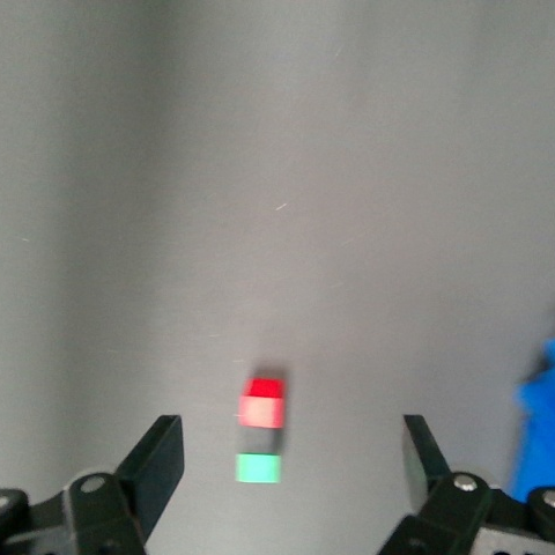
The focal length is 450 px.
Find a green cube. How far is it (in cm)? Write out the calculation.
Location: (259, 467)
Opposite edges: (236, 468), (280, 468)
Apparent span = 280 − 236 = 44 px
Actual span ≈ 4.8 cm
Distance from the camera = focal length × actual span / apparent span = 450 × 4.8 / 44 = 49.1 cm
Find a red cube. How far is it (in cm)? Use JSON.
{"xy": [264, 402], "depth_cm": 43.9}
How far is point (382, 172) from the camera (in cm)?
40.6
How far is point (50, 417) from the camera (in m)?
0.474
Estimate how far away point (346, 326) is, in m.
0.450
